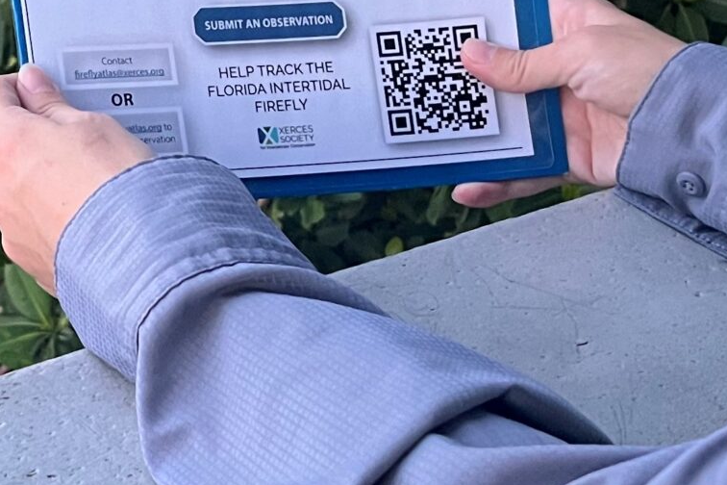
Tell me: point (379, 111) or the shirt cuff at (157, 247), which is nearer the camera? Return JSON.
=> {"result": "shirt cuff at (157, 247)"}
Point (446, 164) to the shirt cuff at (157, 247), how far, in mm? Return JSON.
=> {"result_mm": 204}
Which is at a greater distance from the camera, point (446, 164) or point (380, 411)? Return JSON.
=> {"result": "point (446, 164)"}
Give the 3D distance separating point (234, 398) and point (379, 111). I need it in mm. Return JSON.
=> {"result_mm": 220}
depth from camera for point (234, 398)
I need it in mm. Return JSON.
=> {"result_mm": 930}
